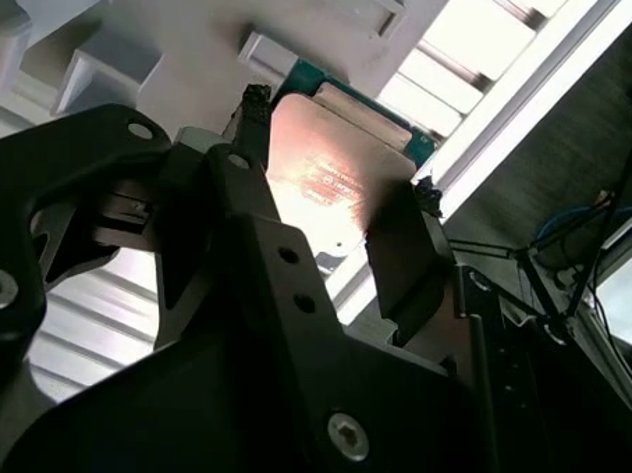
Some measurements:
> What's the depth to the surface at 195,137, in cm?
11.8 cm.
> What's the distance to the cpu at pixel 334,171 from the camera position, in cm?
14.7 cm.
> Which sits in front relative to the camera, the surface at 209,379 or the surface at 41,64?
The surface at 209,379.
> Which is farther out, the surface at 35,313 or the surface at 419,185?
The surface at 419,185.
> Give me the range from the camera to the surface at 313,74. Report lengths in cm.
13.6 cm.
> How far are the cpu at pixel 334,171 and the surface at 41,64 from each other, in cm?
21.6 cm.
> please estimate depth for the surface at 593,341
Report lengths in cm.
113.8 cm.
> how far is it the surface at 313,74 to the surface at 195,137
Report lengths in cm.
3.6 cm.
